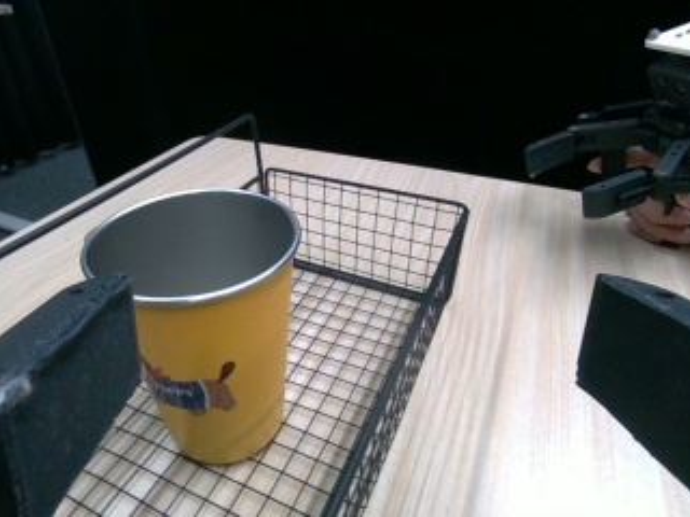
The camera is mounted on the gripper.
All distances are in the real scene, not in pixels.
Q: Can you measure the spot at (108, 483) to the spot at (572, 296)? Tell me briefly.
A: About 0.319 m apart.
Q: Can you measure the spot at (199, 300) to the spot at (100, 46)? Tell me briefly.
A: About 1.427 m apart.
Q: Can you measure the spot at (98, 119) to the spot at (641, 216)? Tell me briefly.
A: About 1.418 m apart.
Q: What's the camera depth reading for the spot at (199, 300)? Tell me briefly.
A: The depth is 0.151 m.
Q: Please tell me whether the spot at (641, 216) or the spot at (57, 151) is farther from the camera. Tell me briefly.
A: I think the spot at (57, 151).
Q: What distance separates the spot at (98, 119) from the camera? Tell me briefly.
A: Approximately 1.351 m.
Q: Please tell me the depth of the spot at (100, 46) as seen from the camera. Tell me briefly.
A: 1.270 m, roughly.
Q: What's the depth of the spot at (108, 483) in this frame? Tell me briefly.
A: It's about 0.216 m away.
